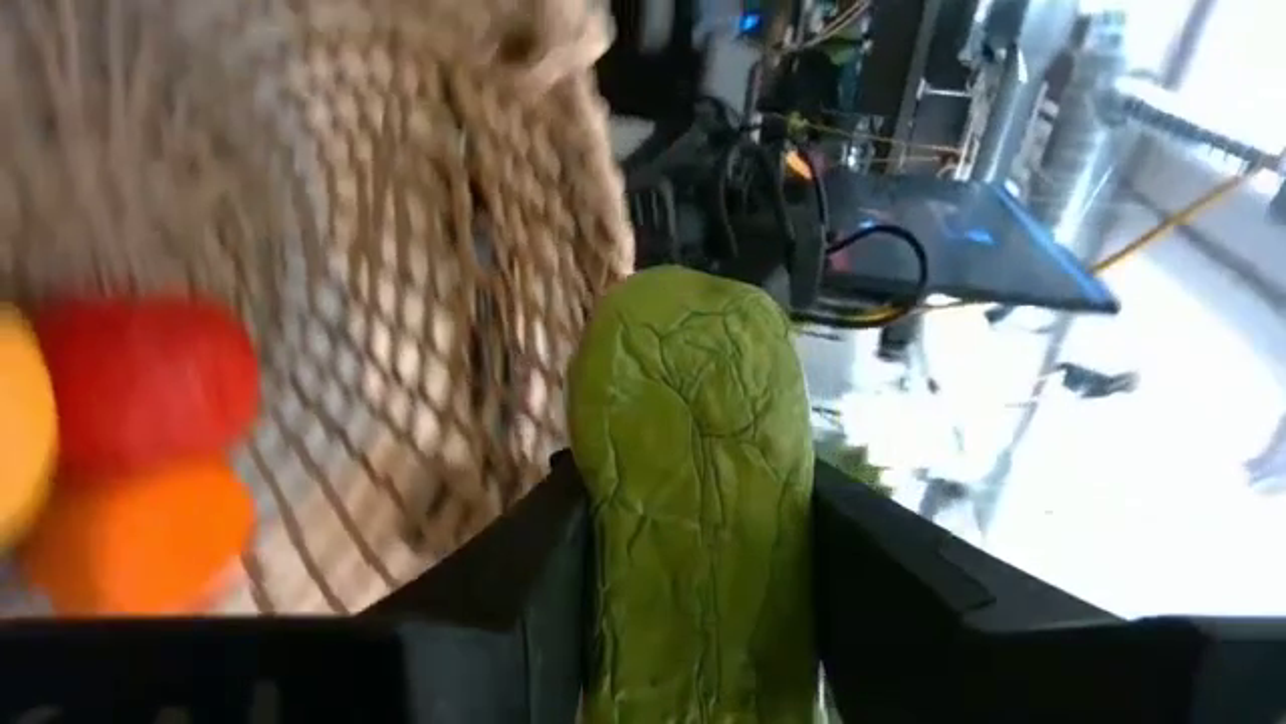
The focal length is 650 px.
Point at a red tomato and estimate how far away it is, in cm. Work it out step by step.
Pixel: (149, 358)
Edges: (137, 301), (168, 461)
Span in the image = sqrt((168 - 137)^2 + (461 - 301)^2) = 163 px
Physical span ≈ 5.8 cm
Distance from the camera = focal length * physical span / span in the image = 650 * 5.8 / 163 = 23.1 cm
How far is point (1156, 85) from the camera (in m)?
3.52
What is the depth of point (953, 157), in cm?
450.2
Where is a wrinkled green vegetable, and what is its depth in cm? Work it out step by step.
Pixel: (690, 401)
Edges: (591, 498), (808, 494)
Span in the image = sqrt((808 - 591)^2 + (498 - 494)^2) = 217 px
Physical span ≈ 3.0 cm
Distance from the camera = focal length * physical span / span in the image = 650 * 3.0 / 217 = 9.0 cm
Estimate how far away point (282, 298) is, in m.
0.35
